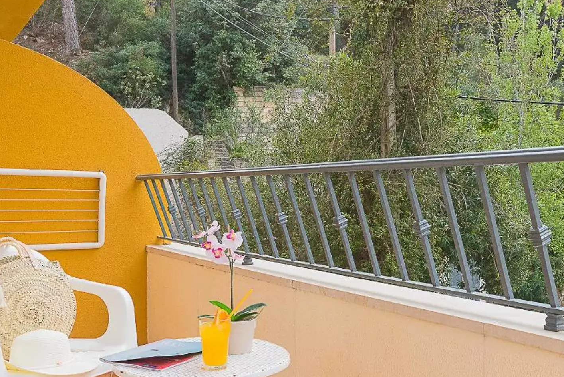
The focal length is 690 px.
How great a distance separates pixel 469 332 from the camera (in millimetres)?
1766

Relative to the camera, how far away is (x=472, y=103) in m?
10.5

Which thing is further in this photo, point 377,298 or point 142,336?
point 142,336

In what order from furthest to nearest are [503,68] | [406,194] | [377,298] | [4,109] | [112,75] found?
[112,75], [503,68], [406,194], [4,109], [377,298]

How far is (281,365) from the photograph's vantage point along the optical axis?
2015mm

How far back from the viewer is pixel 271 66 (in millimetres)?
19180

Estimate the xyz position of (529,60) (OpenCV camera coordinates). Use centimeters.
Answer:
(530, -275, 1461)

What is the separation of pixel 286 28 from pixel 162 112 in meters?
4.32

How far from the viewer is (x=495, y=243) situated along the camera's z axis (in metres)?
1.79

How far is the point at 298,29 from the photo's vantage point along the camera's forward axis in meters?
19.6

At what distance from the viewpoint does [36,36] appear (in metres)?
20.5

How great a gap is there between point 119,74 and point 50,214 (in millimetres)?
16455

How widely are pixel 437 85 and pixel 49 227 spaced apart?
5.76 meters

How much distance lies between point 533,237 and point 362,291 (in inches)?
29.9

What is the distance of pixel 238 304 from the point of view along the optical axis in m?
2.71

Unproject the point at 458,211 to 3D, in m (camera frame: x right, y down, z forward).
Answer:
(2.37, 0.31, 9.10)

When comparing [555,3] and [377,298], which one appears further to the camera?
[555,3]

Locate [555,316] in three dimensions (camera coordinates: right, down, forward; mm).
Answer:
(643, 299, 1574)

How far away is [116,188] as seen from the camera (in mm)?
4206

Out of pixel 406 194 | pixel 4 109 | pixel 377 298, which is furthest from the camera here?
pixel 406 194

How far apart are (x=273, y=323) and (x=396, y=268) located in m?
6.61

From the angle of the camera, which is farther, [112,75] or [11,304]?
[112,75]

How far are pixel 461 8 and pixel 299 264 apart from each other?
6.17 meters
